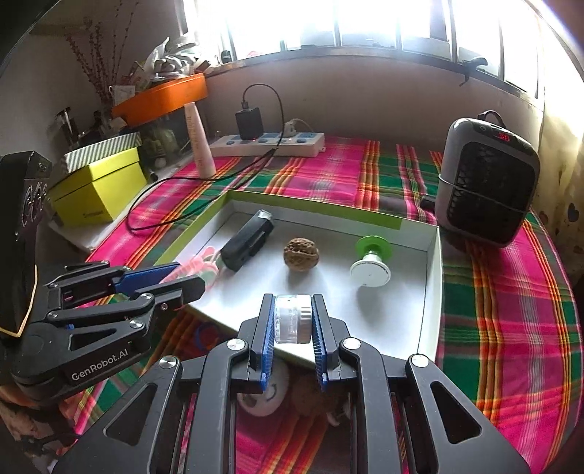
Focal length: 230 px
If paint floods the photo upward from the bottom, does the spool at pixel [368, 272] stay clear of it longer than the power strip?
no
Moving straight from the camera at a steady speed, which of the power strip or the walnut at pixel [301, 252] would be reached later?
the power strip
